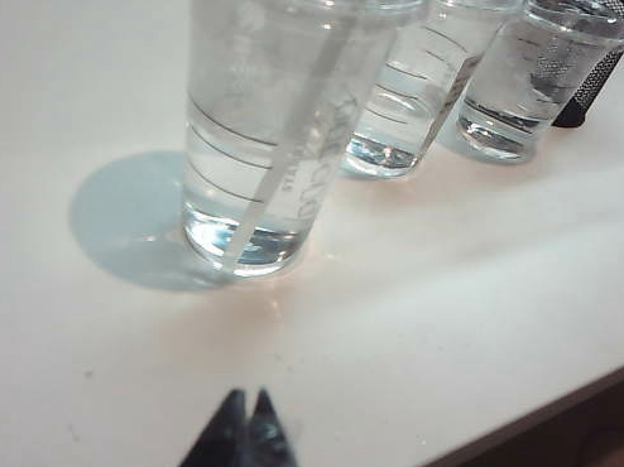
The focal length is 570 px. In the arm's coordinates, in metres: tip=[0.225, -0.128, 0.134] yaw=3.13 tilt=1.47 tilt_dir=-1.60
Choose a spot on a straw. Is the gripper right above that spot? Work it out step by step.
Straw: at (267, 184)
Where the gripper would land: below the image
Error right in the image ≈ 0.003 m
Error up in the image ≈ 0.152 m
Image right, in the arm's axes = (cos(yaw), sin(yaw)) = (cos(3.13), sin(3.13)) = (-1.000, 0.012)
Image up, in the arm's axes = (-sin(yaw), cos(yaw)) = (-0.012, -1.000)
Move = error right × image right + error up × image up = 0.003 × (-1.000, 0.012) + 0.152 × (-0.012, -1.000) = (-0.005, -0.152) m
Goal = tip + move = (0.225, -0.128) + (-0.005, -0.152) = (0.220, -0.280) m
Distance to move = √((-0.005)² + (-0.152)²) = 0.152 m
Lined up (within 0.02 m)? 0.152 ≥ 0.02, so no
